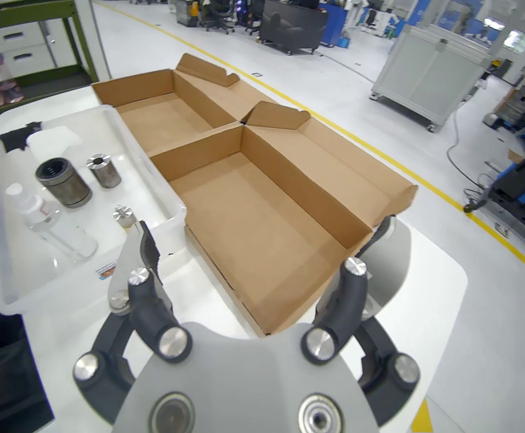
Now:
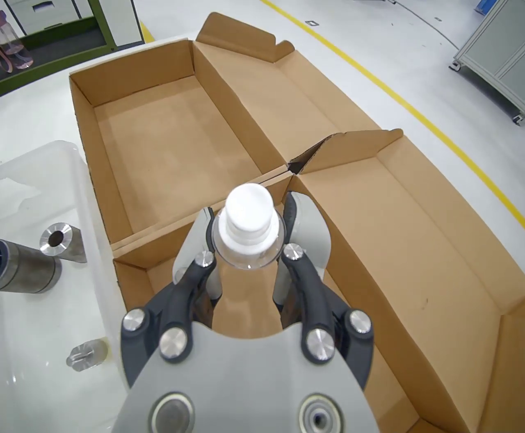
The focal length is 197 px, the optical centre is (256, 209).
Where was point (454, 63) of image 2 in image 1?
[373, 94]
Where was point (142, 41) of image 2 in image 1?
hidden
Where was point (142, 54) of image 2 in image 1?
[140, 76]
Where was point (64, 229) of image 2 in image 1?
[103, 157]
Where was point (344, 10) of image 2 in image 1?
[281, 63]
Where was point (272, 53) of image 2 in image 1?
[225, 81]
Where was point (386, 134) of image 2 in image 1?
[298, 113]
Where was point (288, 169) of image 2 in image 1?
[239, 123]
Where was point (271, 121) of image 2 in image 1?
[228, 106]
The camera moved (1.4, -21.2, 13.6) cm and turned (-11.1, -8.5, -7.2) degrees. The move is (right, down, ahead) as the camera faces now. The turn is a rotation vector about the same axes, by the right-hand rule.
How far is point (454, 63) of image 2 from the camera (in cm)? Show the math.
In image 1: (373, 94)
Lens distortion: too large to triangulate
Estimated depth: about 187.9 cm
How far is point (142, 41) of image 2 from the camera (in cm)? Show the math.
In image 1: hidden, so can't triangulate
Estimated depth: about 143.2 cm
